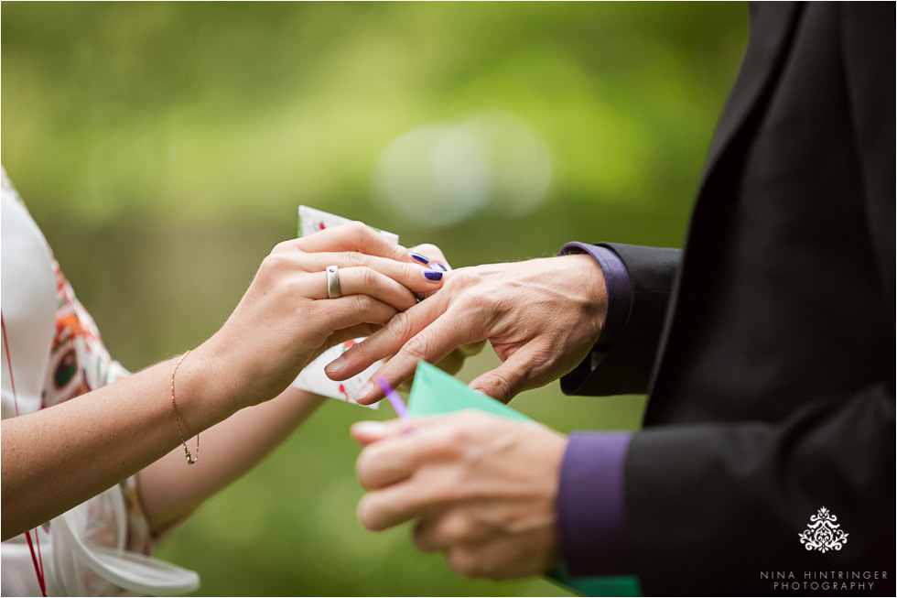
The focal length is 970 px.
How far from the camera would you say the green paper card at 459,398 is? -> 51.2 centimeters
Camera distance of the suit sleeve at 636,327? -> 70.4 centimeters
